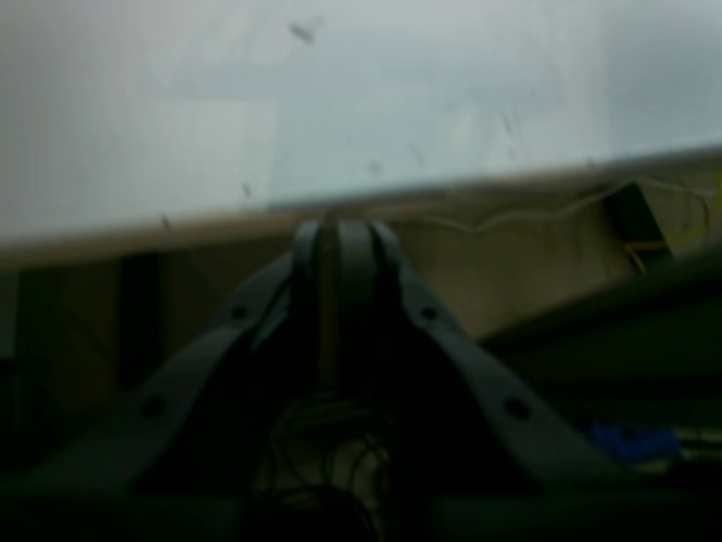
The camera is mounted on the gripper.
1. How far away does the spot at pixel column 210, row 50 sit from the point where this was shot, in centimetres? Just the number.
20.0
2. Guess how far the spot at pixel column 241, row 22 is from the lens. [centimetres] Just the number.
20.7
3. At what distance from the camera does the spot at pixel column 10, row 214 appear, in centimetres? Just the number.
17.1
